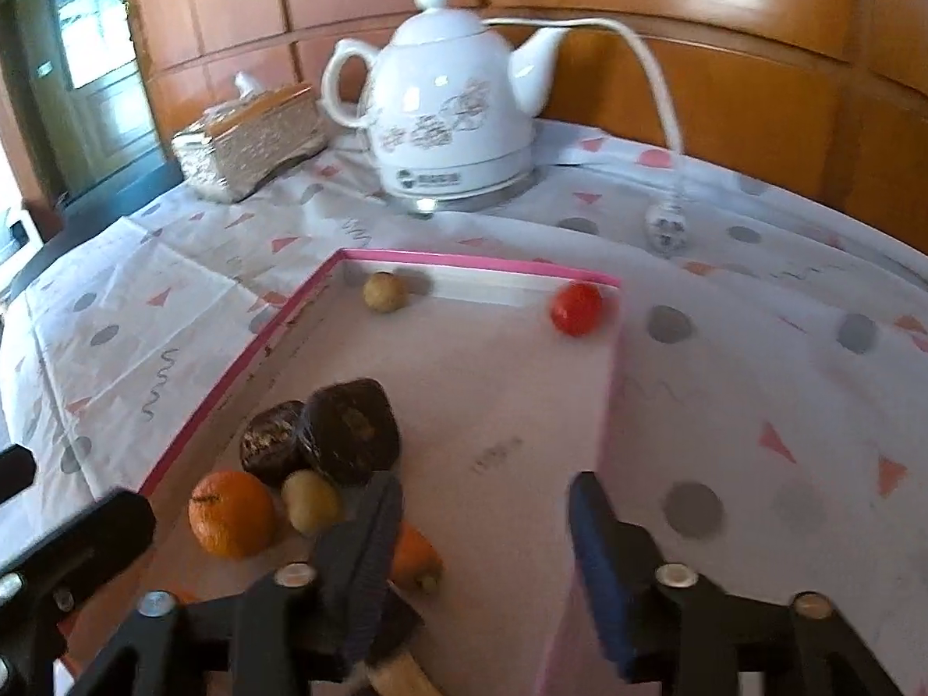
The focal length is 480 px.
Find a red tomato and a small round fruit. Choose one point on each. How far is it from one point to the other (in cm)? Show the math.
Red tomato: at (579, 305), depth ~ 25.4 cm
Small round fruit: at (232, 520), depth ~ 16.2 cm
Difference across the image ~ 17.5 cm
Depth difference = 25.4 - 16.2 = 9.2 cm
Distance = sqrt(difference across the image**2 + depth difference**2) = sqrt(17.5**2 + 9.2**2) = 19.8 cm
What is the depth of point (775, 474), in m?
0.194
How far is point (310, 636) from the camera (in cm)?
6.5
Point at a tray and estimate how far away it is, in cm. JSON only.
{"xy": [501, 403], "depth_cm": 23.6}
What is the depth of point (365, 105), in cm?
37.5
